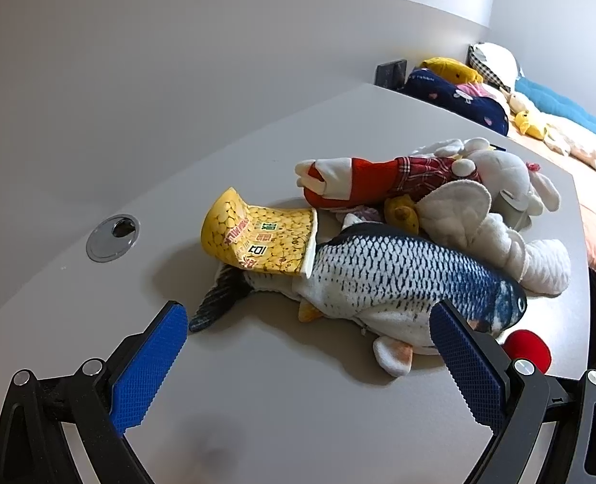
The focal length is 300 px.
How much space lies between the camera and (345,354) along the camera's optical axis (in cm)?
20.3

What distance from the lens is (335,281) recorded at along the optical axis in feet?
0.671

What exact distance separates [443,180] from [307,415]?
0.745 ft

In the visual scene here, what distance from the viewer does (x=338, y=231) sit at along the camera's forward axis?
0.285 m

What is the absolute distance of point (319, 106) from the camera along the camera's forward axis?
0.501m

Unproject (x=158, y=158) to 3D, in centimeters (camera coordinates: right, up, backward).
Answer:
(-17.0, 9.9, -32.1)

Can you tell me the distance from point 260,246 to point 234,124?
0.836ft

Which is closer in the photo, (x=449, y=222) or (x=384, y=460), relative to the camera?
(x=384, y=460)

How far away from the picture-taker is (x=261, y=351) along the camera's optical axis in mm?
205

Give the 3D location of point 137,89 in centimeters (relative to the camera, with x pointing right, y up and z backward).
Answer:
(-17.3, 15.9, -25.0)

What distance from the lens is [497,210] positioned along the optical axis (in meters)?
0.250

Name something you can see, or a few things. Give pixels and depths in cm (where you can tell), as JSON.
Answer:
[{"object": "round cable grommet", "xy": [111, 237]}, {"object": "blue plush fish", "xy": [405, 277], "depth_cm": 19.1}, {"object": "yellow printed pouch", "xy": [255, 235], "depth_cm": 22.1}, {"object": "grey table", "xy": [285, 427], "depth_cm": 16.7}, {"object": "red plaid plush", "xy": [375, 177], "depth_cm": 25.1}, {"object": "red plush heart", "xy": [527, 347], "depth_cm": 17.1}]

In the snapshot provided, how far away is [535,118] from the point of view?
43.58 inches

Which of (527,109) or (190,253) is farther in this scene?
(527,109)

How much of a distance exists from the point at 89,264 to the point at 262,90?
330 millimetres

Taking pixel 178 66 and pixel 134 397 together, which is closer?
pixel 134 397

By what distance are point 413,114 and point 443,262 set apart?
1.351ft

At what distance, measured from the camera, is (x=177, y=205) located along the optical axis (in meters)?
0.312
